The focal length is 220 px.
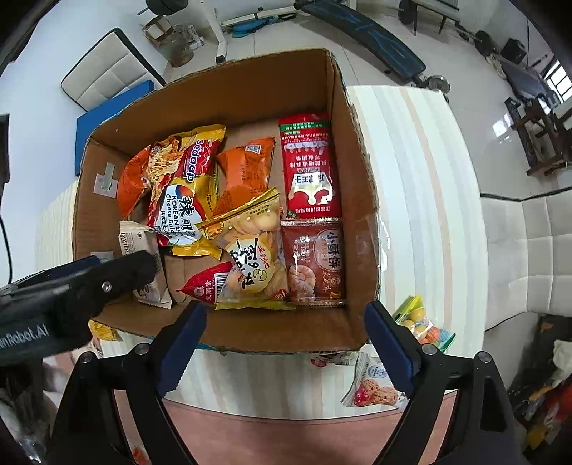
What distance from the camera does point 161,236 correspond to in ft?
0.815

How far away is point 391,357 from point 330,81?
0.725 feet

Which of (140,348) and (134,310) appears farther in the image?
(134,310)

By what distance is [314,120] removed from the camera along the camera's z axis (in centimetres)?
24.1

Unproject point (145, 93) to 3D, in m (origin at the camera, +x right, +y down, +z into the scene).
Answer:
(-0.526, -0.557, 0.551)

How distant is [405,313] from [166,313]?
28.7cm

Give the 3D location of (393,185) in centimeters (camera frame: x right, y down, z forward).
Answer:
(12.8, -7.0, 23.9)

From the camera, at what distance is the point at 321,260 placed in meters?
0.232

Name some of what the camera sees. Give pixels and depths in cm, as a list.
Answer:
- white striped table (422, 179): 23.5 cm
- bright candy bag (425, 326): 20.8 cm
- cardboard box (229, 89): 18.2 cm
- small red packet (206, 284): 23.1 cm
- cereal bar wrapper (372, 386): 21.3 cm
- orange bag (131, 186): 22.5 cm

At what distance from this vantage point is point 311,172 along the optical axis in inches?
9.50

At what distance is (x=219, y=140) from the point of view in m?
0.247

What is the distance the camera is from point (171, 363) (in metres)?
0.069

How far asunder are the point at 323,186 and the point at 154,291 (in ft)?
0.793

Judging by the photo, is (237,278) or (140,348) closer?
(140,348)

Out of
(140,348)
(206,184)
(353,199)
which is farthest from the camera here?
(206,184)

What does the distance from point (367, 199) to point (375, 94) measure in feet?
0.722

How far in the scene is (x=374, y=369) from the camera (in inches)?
8.60

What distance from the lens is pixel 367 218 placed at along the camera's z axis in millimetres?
143
